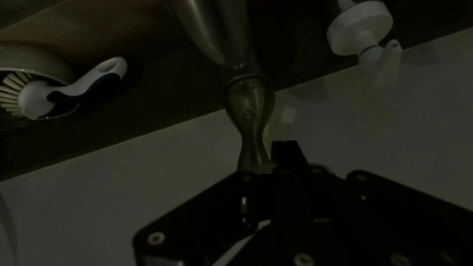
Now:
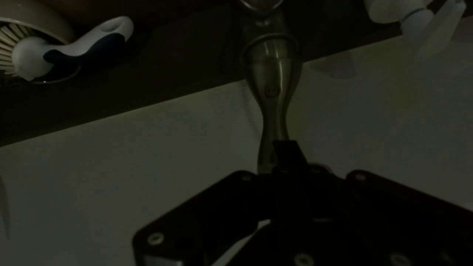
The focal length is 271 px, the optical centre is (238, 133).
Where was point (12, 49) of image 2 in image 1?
[18, 93]
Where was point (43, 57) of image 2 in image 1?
[46, 98]
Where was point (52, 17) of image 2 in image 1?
[53, 62]
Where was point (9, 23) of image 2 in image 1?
[14, 71]
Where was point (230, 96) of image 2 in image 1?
[217, 122]
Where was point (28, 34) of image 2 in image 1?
[32, 78]
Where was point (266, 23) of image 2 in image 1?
[241, 65]
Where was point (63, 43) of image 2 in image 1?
[63, 84]
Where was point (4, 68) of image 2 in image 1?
[11, 109]
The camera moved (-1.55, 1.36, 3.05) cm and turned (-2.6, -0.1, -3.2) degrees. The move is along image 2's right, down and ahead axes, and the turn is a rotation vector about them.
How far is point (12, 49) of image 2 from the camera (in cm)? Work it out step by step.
Same point in image 1: (18, 93)
Lens distortion: small
With the camera's turn undone = (18, 93) rotated by (2.6, 0.1, 3.2) degrees = (20, 68)
Parallax in y = 68 − 49 = 19 px
Pixels from centre = 68 − 133 = -65 px
Depth = (focal length × move down − pixels from centre × move ahead) / parallax = (271 × 1.36 − (-65) × 3.05) / 19 = (368.56 − (-198.25)) / 19 = 566.81 / 19 = 29.8 cm
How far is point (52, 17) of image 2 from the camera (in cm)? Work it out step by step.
Same point in image 1: (53, 62)
Lens distortion: small
With the camera's turn undone = (53, 62) rotated by (2.6, 0.1, 3.2) degrees = (56, 38)
Parallax in y = 38 − 17 = 21 px
Pixels from centre = 38 − 133 = -95 px
Depth = (focal length × move down − pixels from centre × move ahead) / parallax = (271 × 1.36 − (-95) × 3.05) / 21 = (368.56 − (-289.75)) / 21 = 658.31 / 21 = 31.3 cm
